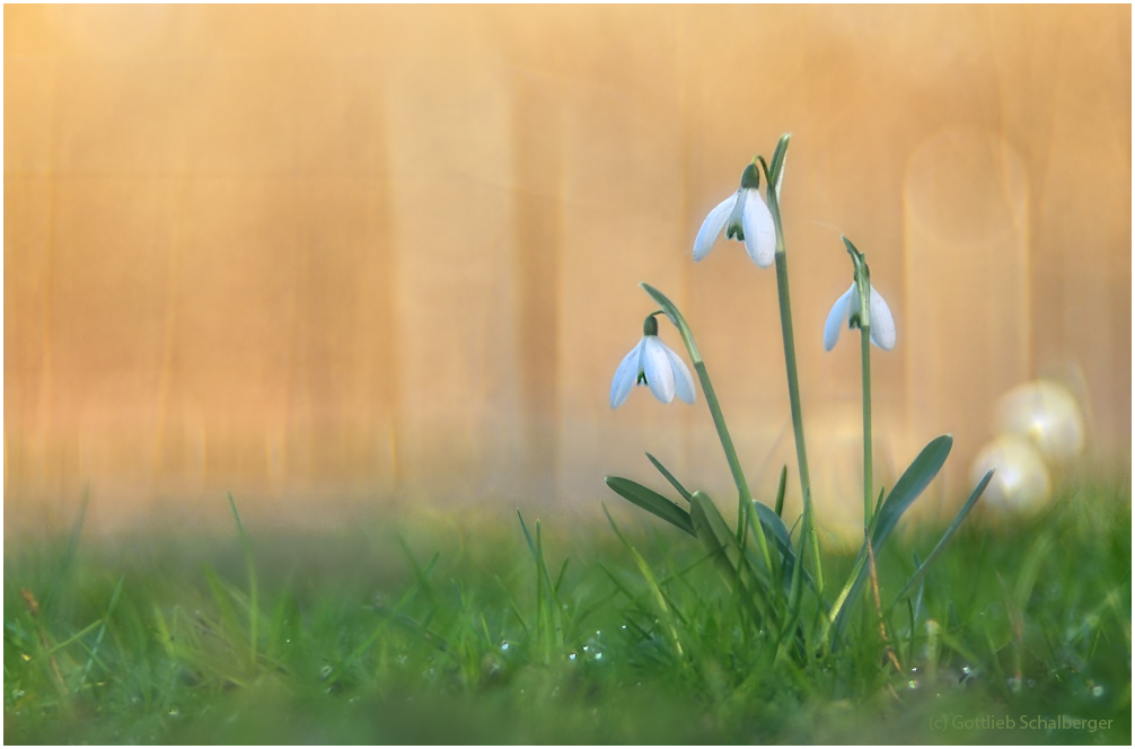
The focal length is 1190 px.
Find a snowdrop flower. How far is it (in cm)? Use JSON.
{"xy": [741, 222], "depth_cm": 33.0}
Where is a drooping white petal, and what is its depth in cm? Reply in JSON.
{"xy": [758, 229], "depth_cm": 32.3}
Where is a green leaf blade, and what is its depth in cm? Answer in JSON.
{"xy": [651, 503], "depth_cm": 34.1}
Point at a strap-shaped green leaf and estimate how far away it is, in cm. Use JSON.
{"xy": [892, 517], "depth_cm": 33.6}
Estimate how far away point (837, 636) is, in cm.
32.1
